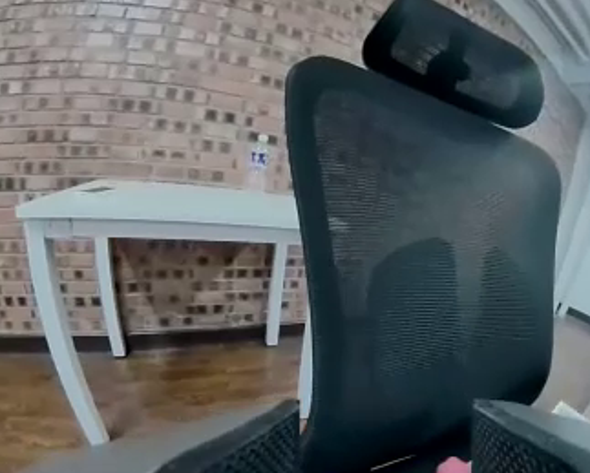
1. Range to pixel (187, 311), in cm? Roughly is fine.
Its depth is about 124 cm.
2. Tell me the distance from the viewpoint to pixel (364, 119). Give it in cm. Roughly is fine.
Depth: 31 cm.
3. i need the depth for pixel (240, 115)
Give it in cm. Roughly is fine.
Looks like 112 cm.
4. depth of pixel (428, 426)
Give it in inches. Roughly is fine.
Its depth is about 11 in.
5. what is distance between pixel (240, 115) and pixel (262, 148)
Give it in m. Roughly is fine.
Close to 0.22 m.
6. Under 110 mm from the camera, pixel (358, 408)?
no
